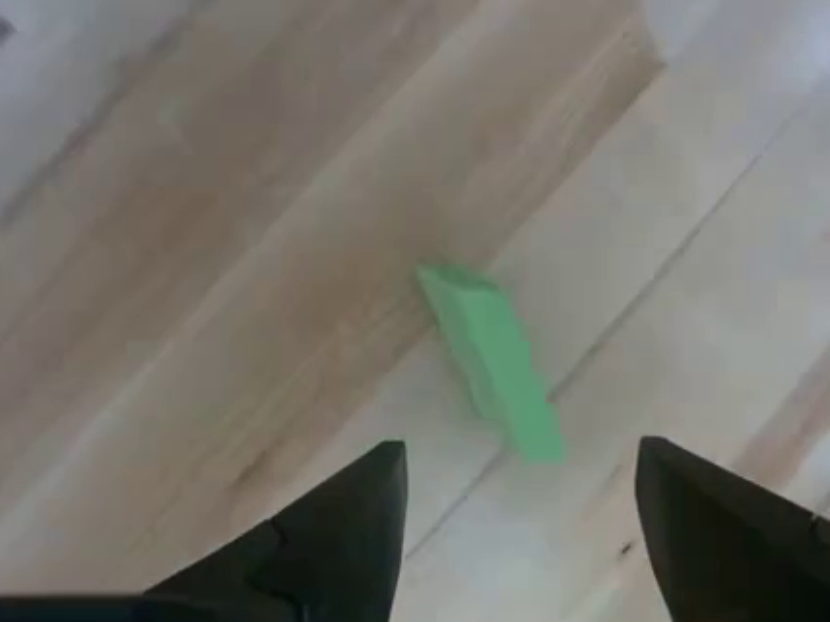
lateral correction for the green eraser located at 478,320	left 0.9 cm
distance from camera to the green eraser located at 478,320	14.2 cm
